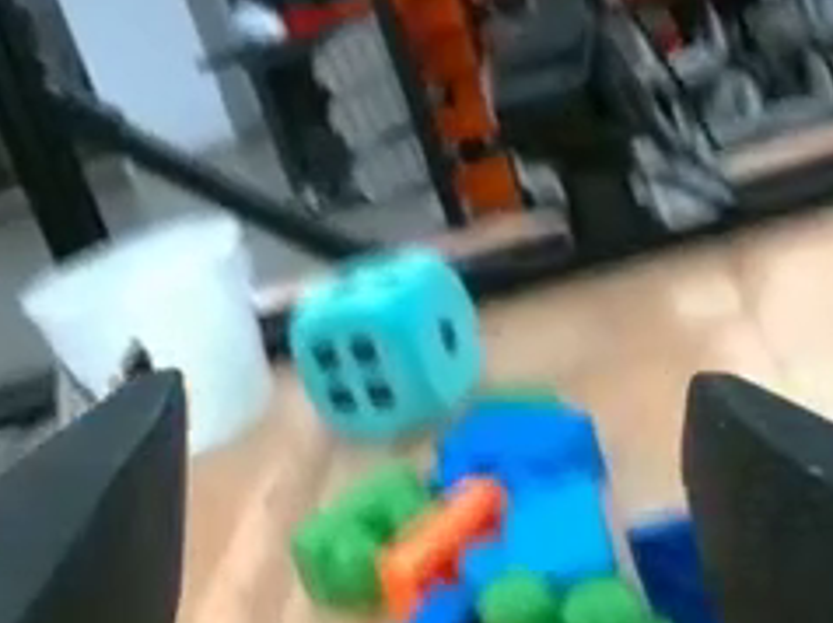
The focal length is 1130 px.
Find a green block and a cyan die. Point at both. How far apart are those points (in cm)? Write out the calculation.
Green block: at (516, 607), depth ≈ 38.4 cm
Cyan die: at (383, 337), depth ≈ 60.2 cm
Difference across the image ≈ 8.0 cm
Depth difference = 60.2 - 38.4 = 21.8 cm
Distance = √(difference across the image² + depth difference²) = √(8.0² + 21.8²) = 23.2 cm
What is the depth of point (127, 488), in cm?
8.1
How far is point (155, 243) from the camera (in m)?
0.773
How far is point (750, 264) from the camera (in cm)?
68.1
